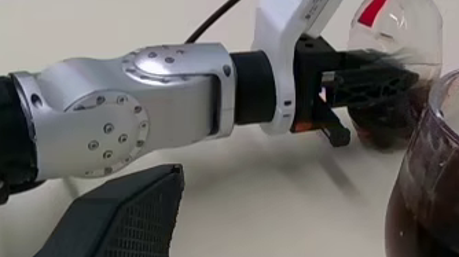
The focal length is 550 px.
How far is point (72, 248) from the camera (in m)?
0.07
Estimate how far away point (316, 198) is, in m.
0.36
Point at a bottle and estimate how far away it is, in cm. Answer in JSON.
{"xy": [396, 22], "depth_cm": 35.7}
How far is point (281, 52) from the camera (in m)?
0.33
